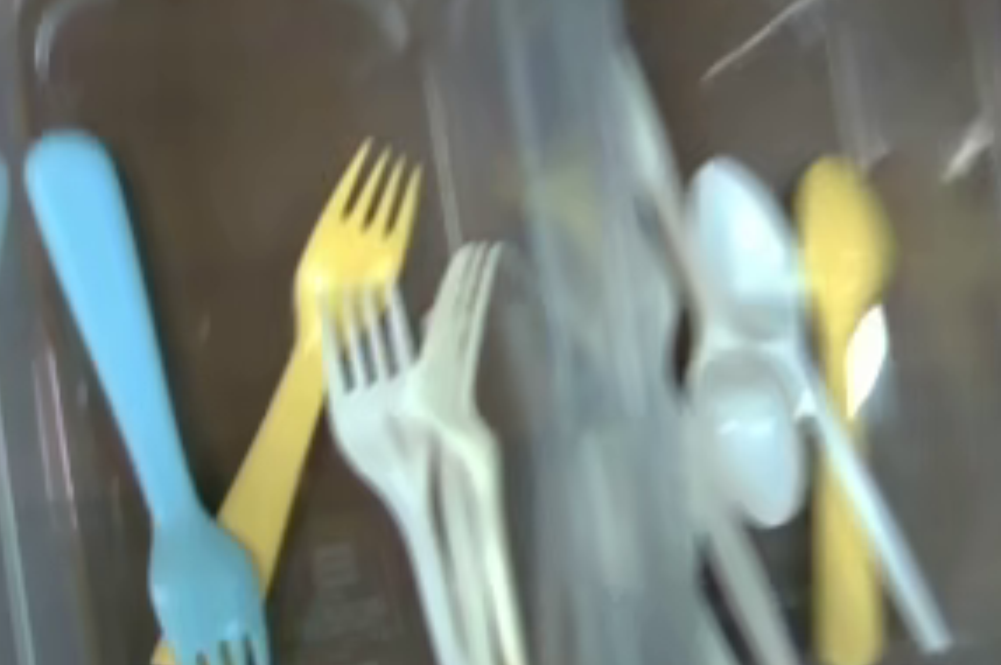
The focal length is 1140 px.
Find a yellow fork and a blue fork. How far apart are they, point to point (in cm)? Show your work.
Yellow fork: at (362, 232), depth ~ 32.2 cm
Blue fork: at (208, 596), depth ~ 29.6 cm
Difference in the image plane ~ 10.3 cm
Depth difference = 32.2 - 29.6 = 2.6 cm
Straight-line distance = sqrt(difference in the image plane**2 + depth difference**2) = sqrt(10.3**2 + 2.6**2) = 10.6 cm
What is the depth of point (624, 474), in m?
0.334
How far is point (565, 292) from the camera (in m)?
0.334
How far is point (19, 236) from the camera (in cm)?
29.9
